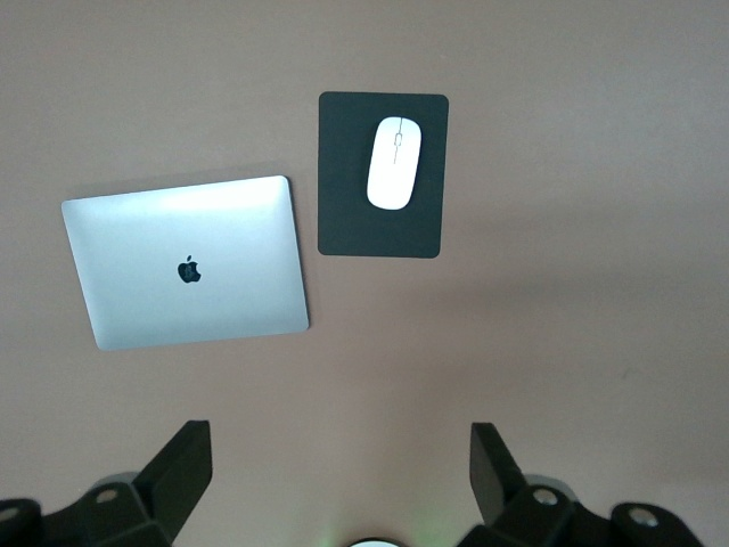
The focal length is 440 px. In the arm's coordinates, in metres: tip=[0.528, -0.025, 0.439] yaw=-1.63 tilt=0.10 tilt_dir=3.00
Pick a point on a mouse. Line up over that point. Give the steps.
Mouse: at (395, 148)
Spot straight below the gripper: (362, 264)
Gap right in the picture ≈ 0.045 m
Gap up in the picture ≈ 0.148 m
Picture right, in the arm's axes = (cos(yaw), sin(yaw)) = (cos(-1.63), sin(-1.63)) = (-0.059, -0.998)
Picture up, in the arm's axes = (-sin(yaw), cos(yaw)) = (0.998, -0.059)
Move = gap right × picture right + gap up × picture up = 0.045 × (-0.059, -0.998) + 0.148 × (0.998, -0.059) = (0.145, -0.054) m
Goal = tip + move = (0.528, -0.025) + (0.145, -0.054) = (0.673, -0.079) m
Length of the move = √(0.145² + (-0.054)²) = 0.155 m
Lined up to begin with (within 0.02 m)? 0.155 ≥ 0.02, so no
